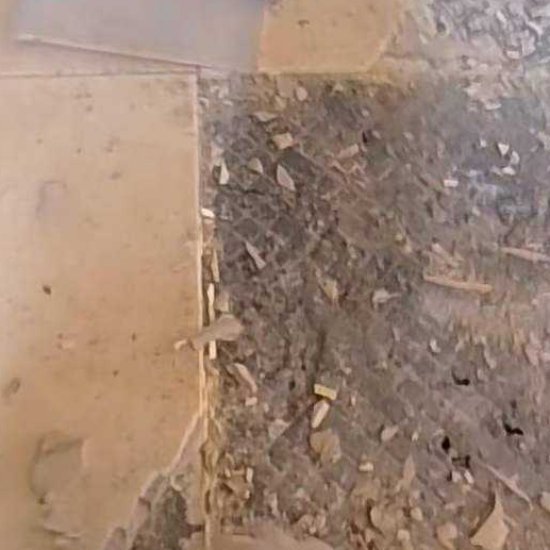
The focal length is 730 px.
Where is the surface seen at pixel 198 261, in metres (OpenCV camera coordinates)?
(-0.068, -0.012, 0.654)

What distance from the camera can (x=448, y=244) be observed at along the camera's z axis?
2.232ft

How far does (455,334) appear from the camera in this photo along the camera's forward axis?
63.9cm

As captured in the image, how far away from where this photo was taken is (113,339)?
24.07 inches

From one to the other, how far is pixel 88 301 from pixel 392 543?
0.31 m

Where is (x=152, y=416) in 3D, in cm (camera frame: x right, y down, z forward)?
(-9.6, 11.1, 58.0)

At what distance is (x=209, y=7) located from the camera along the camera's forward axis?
789 mm

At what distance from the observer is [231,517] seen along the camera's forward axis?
558 mm

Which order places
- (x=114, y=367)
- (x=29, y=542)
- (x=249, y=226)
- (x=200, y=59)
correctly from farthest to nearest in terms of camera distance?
1. (x=200, y=59)
2. (x=249, y=226)
3. (x=114, y=367)
4. (x=29, y=542)

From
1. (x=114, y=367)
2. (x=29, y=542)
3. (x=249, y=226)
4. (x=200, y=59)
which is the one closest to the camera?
(x=29, y=542)

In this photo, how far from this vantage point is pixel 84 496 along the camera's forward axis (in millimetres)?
548

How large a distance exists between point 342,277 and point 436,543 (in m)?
0.23

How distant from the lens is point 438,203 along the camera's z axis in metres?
0.70

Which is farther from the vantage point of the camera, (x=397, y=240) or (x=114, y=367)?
(x=397, y=240)

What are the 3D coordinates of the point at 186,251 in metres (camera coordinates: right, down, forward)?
(-0.079, -0.021, 0.655)

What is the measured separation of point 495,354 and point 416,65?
335mm

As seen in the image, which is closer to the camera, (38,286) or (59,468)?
(59,468)

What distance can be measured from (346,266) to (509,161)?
21.0cm

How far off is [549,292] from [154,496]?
1.261ft

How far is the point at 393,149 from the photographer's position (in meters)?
0.73

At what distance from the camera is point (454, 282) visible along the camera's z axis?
0.66 m

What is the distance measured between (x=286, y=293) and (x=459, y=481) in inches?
8.22

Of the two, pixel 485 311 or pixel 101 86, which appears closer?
pixel 485 311
